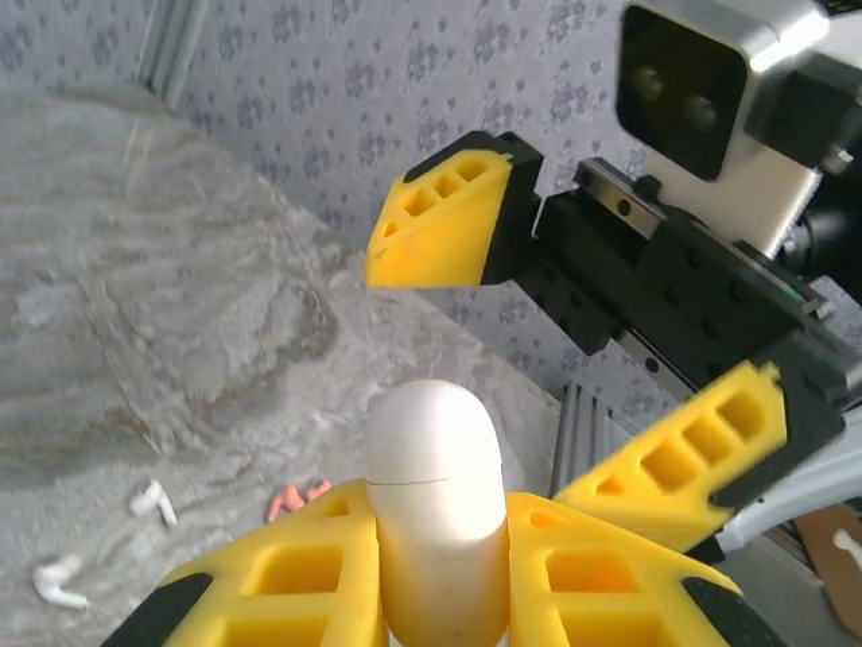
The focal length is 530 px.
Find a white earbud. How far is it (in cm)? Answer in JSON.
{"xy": [151, 498], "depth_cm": 33.9}
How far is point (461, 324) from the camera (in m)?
0.793
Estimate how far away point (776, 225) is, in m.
0.157
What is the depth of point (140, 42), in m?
0.683
